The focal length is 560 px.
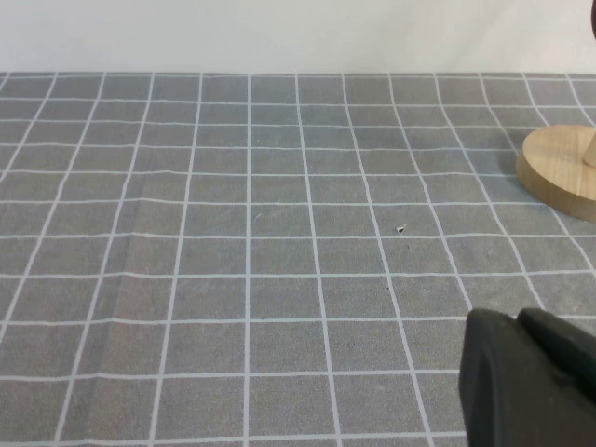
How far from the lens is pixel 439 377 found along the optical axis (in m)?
0.361

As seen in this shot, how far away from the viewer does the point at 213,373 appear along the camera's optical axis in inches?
14.17

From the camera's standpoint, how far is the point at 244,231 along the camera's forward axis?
1.513ft

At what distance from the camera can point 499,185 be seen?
51.1 cm

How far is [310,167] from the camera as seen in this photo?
0.529 metres

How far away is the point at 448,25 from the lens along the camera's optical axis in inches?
24.43

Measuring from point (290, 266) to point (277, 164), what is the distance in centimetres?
13.5

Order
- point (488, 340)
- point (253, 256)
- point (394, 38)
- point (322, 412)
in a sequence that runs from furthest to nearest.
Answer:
point (394, 38) → point (253, 256) → point (322, 412) → point (488, 340)

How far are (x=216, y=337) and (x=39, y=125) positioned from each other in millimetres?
331

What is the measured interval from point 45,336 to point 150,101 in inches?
12.28

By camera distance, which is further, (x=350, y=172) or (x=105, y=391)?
(x=350, y=172)

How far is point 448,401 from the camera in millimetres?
349

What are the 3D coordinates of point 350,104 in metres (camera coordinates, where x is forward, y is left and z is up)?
(0.615, -0.055, 0.135)

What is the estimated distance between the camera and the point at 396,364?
1.208 feet

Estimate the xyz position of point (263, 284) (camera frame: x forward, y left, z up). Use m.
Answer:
(0.418, 0.027, -0.041)

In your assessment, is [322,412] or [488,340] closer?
[488,340]

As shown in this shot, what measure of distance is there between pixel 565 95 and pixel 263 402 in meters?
0.497

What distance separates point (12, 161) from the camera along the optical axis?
1.727ft

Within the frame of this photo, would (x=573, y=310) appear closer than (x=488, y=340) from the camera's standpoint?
No

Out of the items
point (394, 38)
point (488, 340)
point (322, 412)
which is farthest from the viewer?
point (394, 38)

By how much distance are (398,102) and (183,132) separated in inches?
9.11

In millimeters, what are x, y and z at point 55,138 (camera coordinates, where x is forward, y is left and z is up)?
(556, 238, 89)

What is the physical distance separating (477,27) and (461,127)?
0.126 meters
